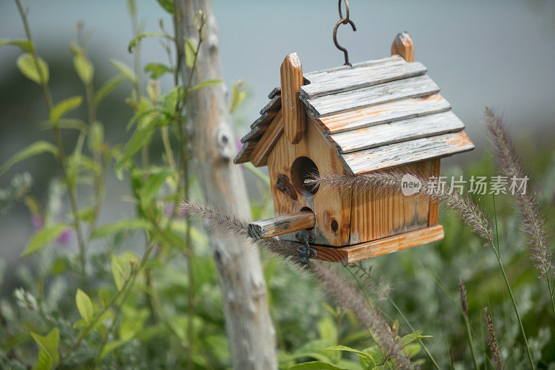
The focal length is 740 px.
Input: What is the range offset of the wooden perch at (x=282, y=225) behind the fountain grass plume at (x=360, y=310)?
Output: The wooden perch at (x=282, y=225) is farther from the camera than the fountain grass plume at (x=360, y=310) by 7.4 centimetres.
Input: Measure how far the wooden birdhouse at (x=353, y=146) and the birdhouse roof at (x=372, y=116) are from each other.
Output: Taking depth into account, the wooden birdhouse at (x=353, y=146) and the birdhouse roof at (x=372, y=116) are 4.1 centimetres apart.
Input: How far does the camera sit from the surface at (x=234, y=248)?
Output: Seen from the camera, the surface at (x=234, y=248) lies at a depth of 71.3 centimetres.
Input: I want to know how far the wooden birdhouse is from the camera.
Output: Along the camera's viewing axis, the wooden birdhouse is 54.7 centimetres out.
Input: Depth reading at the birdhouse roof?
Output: The birdhouse roof is at a depth of 57.4 centimetres.
